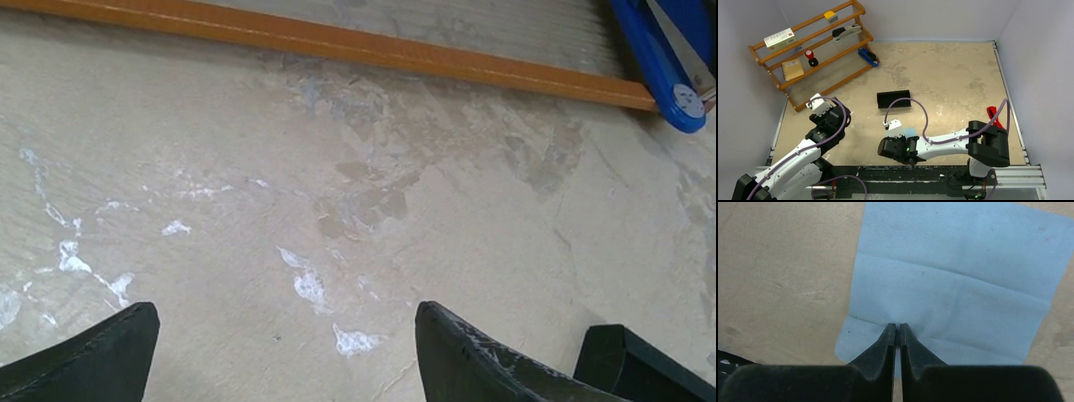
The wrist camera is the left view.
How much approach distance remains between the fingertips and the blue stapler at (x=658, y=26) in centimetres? 26.5
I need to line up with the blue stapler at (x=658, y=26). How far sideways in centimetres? right: 26.1
